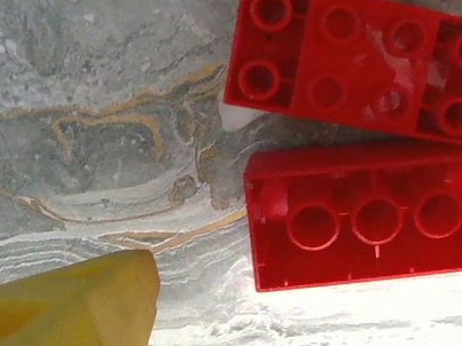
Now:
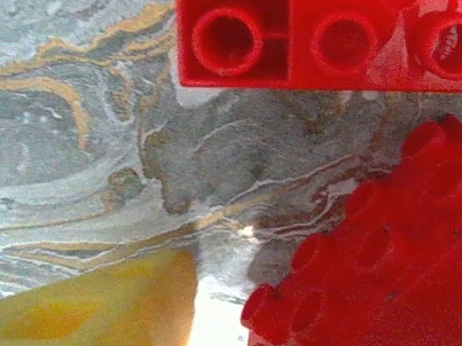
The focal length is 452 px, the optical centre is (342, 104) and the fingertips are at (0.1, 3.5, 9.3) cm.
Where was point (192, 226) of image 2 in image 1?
[230, 218]
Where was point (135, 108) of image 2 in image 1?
[194, 132]
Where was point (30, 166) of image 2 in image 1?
[122, 175]
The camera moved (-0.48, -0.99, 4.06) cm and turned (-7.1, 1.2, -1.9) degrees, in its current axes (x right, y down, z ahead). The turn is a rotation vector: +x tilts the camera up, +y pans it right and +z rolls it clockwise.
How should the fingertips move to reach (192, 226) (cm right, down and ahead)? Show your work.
Match in image 1: (230, 218)
Lens distortion: small
With the camera's turn undone = (230, 218) rotated by (7.1, -1.2, 1.9) degrees = (220, 157)
Disparity in y = 157 − 226 = -69 px
Pixels from centre = 157 − 104 = 53 px
Depth = (focal length × move down − pixels from centre × move ahead) ÷ disparity = (452 × (-0.99) − 53 × 4.06) ÷ (-69) = (-447.48 − 215.18) ÷ (-69) = -662.66 ÷ (-69) = 9.6 cm
Right of the camera = (x − centre x) × depth ÷ focal length = (192 − 342) × 9.6 ÷ 452 = -3.2 cm
Down from the camera = (y − centre y) × depth ÷ focal length = (226 − 104) × 9.6 ÷ 452 = 2.6 cm
Offset = (right, down, depth) − fingertips = (-3.2, 2.6, 9.6) − (0.1, 3.5, 9.3) = (-3.3, -0.9, 0.3) cm
Would closing now pinch that exact spot? maybe
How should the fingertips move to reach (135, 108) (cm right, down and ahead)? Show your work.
Match in image 1: (194, 132)
Lens distortion: small
With the camera's turn undone = (194, 132) rotated by (7.1, -1.2, 1.9) degrees = (183, 71)
Disparity in x = 183 − 135 = 48 px
Pixels from centre = 183 − 342 = -159 px
Depth = (focal length × move right − pixels from centre × move ahead) ÷ disparity = (452 × (-0.48) − (-159) × 4.06) ÷ 48 = (-216.96 − (-645.54)) ÷ 48 = 428.58 ÷ 48 = 8.9 cm
Right of the camera = (x − centre x) × depth ÷ focal length = (135 − 342) × 8.9 ÷ 452 = -4.1 cm
Down from the camera = (y − centre y) × depth ÷ focal length = (108 − 104) × 8.9 ÷ 452 = 0.1 cm
Offset = (right, down, depth) − fingertips = (-4.1, 0.1, 8.9) − (0.1, 3.5, 9.3) = (-4.2, -3.4, -0.4) cm
Would closing now pinch that exact spot? no
